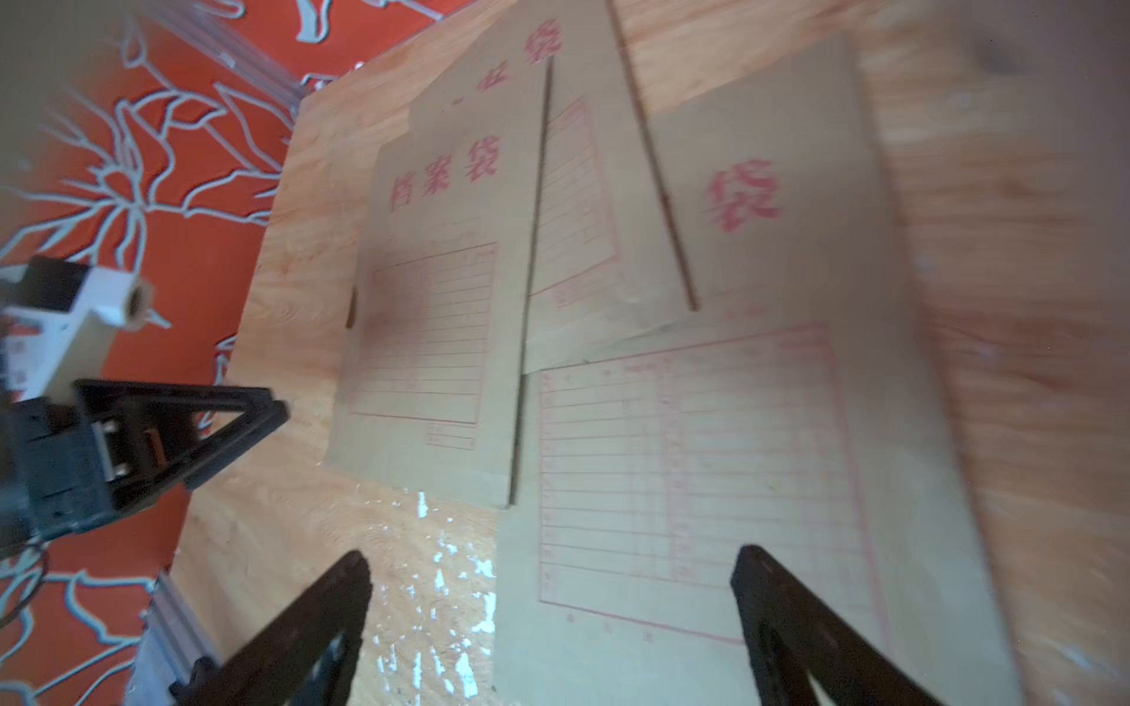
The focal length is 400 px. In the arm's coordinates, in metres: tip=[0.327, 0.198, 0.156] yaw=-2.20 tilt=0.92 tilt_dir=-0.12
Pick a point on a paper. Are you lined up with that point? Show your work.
Paper: at (755, 425)
Where the gripper would land if it went straight down: (696, 522)
Offset right in the picture ≈ 0.034 m
Offset up in the picture ≈ 0.045 m
Picture right, in the arm's axes = (cos(yaw), sin(yaw)) = (cos(-2.20), sin(-2.20)) = (-0.589, -0.808)
Picture up, in the arm's axes = (-sin(yaw), cos(yaw)) = (0.808, -0.589)
Move = offset right * picture right + offset up * picture up = 0.034 * (-0.589, -0.808) + 0.045 * (0.808, -0.589) = (0.016, -0.054) m
New position = tip + move = (0.327, 0.198) + (0.016, -0.054) = (0.343, 0.144) m
Length of the move = sqrt(0.016^2 + (-0.054)^2) = 0.056 m
Lined up (within 0.02 m)? 0.056 >= 0.02, so no
